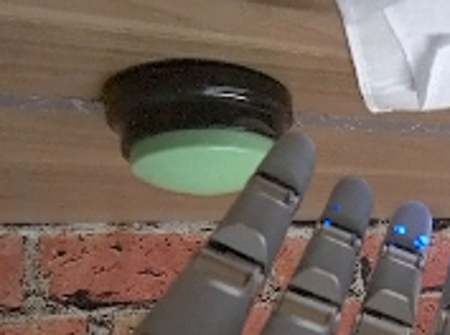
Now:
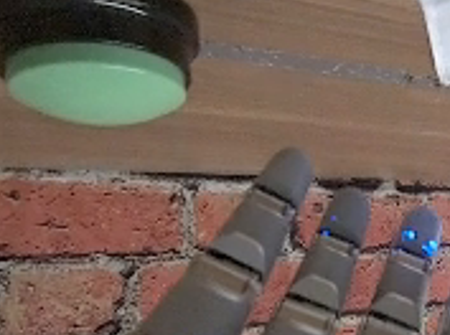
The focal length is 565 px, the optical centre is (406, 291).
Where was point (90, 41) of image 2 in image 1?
[200, 128]
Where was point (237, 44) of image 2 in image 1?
[323, 114]
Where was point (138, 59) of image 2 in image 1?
[240, 139]
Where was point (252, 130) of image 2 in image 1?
[331, 183]
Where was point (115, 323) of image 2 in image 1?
out of view
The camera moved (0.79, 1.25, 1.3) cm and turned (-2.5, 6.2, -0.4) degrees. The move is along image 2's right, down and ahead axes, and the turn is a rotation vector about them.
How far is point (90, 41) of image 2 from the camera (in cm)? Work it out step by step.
Same point in image 1: (200, 128)
Lens distortion: small, but non-square pixels can throw off triangulation
Estimated depth ≈ 22.1 cm
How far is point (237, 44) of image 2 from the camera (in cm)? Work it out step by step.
Same point in image 1: (323, 114)
Lens distortion: small, but non-square pixels can throw off triangulation
Estimated depth ≈ 28.9 cm
